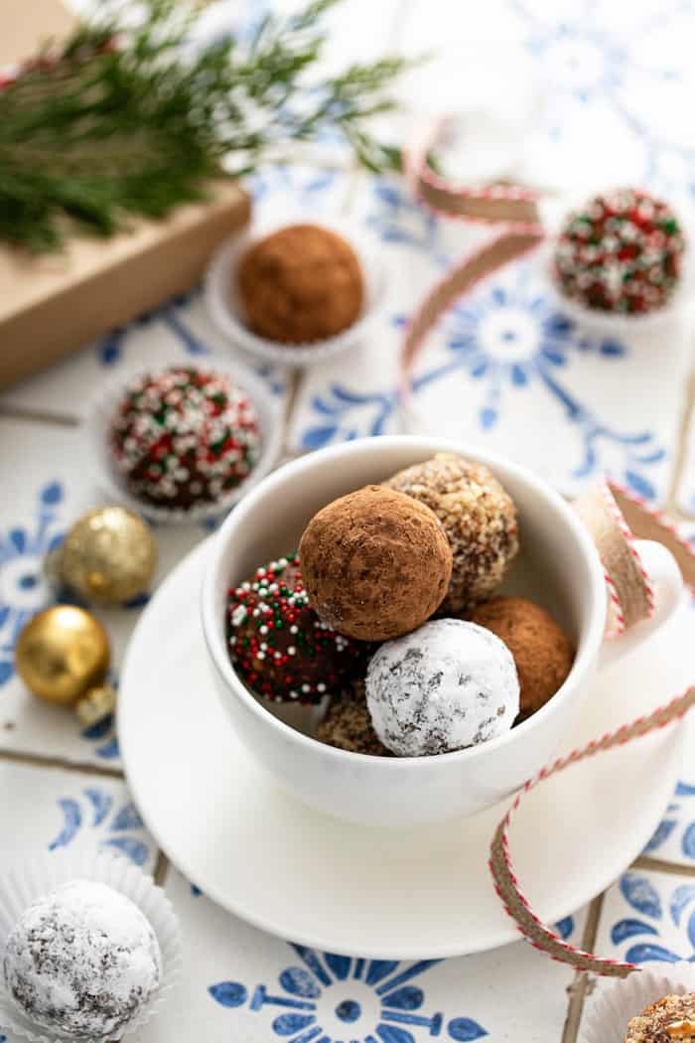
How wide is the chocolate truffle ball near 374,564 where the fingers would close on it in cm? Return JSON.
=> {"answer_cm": 3.1}
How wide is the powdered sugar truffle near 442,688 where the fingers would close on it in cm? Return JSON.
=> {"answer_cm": 3.2}
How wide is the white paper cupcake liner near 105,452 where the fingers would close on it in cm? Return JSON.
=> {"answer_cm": 4.8}
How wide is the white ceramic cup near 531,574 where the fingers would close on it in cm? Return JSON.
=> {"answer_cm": 8.5}
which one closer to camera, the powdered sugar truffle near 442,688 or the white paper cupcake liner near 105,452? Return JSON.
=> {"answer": "powdered sugar truffle"}
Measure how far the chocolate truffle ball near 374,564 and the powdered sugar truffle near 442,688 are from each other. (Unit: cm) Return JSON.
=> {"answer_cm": 3.0}
